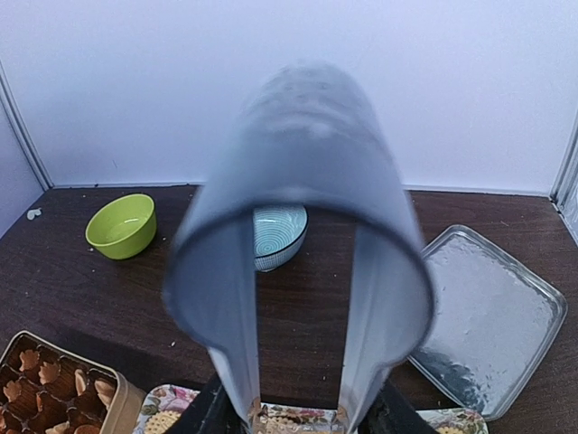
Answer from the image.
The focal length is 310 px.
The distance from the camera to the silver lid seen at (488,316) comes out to ten inches.
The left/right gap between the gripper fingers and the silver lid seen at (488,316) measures eight inches right.
